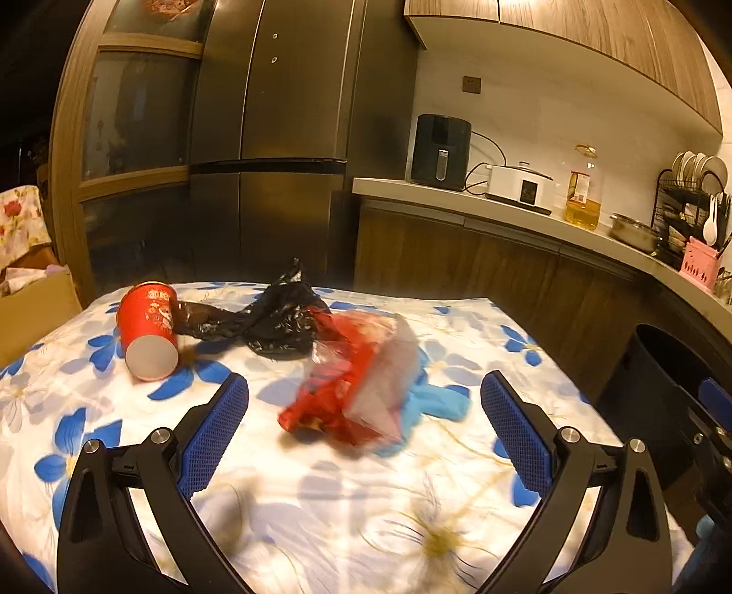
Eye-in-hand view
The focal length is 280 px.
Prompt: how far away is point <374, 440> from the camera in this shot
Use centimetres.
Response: 17.0 centimetres.

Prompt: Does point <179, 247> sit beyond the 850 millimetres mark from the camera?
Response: Yes.

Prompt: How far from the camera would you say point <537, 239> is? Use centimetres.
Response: 66.9 centimetres.

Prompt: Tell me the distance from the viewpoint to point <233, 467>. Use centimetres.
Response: 14.7 centimetres.

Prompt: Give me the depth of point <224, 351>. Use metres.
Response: 0.254 metres.

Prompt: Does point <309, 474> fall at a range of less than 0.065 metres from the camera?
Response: No.

